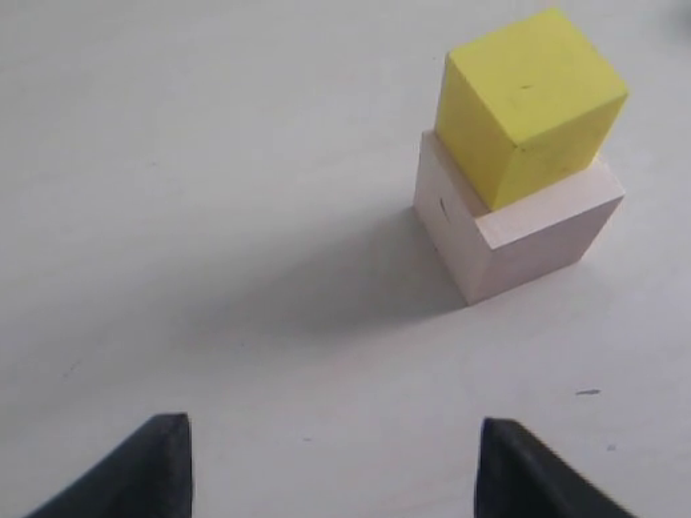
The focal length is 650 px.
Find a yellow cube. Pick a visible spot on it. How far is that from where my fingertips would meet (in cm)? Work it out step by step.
Where the fingertips would meet: at (342, 464), depth: about 12.0 cm
Yellow cube: at (530, 105), depth: about 29.2 cm
Ahead = object depth - fingertip depth = 29.2 - 12.0 = 17.2 cm
Right of the fingertips: about 8.6 cm
Down from the fingertips: about -11.4 cm
Total distance = sqrt(ahead^2 + right^2 + down^2) = sqrt(17.2^2 + 8.6^2 + (-11.4)^2) = 22.4 cm
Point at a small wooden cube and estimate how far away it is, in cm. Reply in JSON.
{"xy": [494, 252], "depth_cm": 33.6}
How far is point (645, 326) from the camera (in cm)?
39.2
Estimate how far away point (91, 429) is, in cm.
38.0
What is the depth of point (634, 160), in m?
0.44
